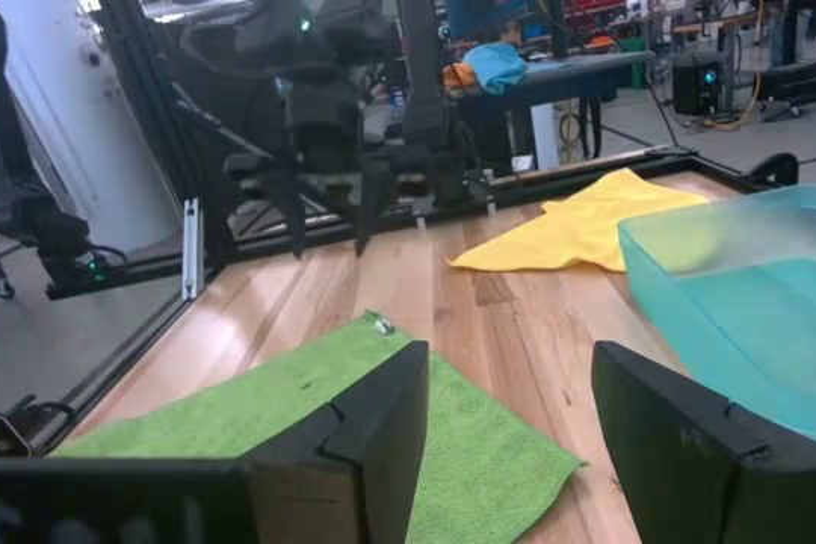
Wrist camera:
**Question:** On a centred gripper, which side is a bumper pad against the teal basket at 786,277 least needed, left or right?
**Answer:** left

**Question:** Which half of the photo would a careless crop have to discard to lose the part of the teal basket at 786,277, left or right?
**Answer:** right

